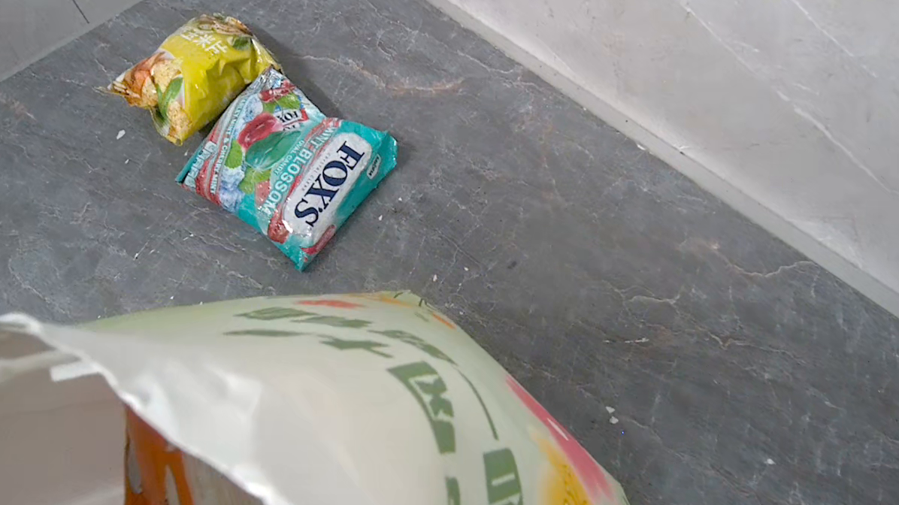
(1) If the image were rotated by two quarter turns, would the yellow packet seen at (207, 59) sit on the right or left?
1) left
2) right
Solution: 2) right
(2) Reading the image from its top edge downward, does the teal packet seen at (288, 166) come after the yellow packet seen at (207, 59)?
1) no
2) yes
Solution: 2) yes
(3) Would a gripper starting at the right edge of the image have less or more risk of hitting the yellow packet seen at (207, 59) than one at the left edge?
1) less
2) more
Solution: 1) less
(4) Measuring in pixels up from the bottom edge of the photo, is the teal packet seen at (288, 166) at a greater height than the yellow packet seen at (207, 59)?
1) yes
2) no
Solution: 2) no
